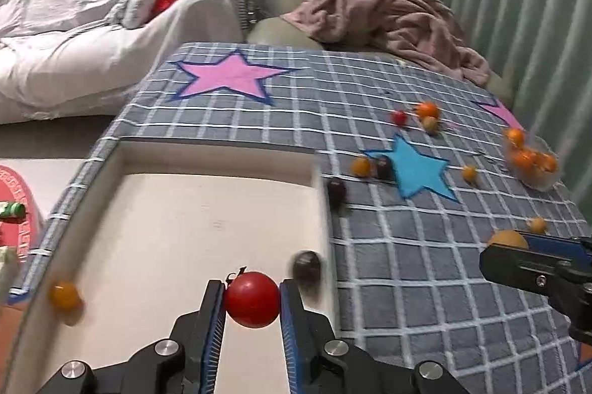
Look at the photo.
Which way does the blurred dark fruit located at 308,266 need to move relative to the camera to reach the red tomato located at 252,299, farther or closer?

closer

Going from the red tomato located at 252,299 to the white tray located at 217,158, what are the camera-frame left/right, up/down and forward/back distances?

3.5 cm to the left / 8.4 cm up / 19.6 cm forward

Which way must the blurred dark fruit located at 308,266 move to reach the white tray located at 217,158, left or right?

left

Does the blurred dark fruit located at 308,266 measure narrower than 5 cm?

yes

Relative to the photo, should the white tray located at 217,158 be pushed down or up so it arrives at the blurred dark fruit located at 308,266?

down

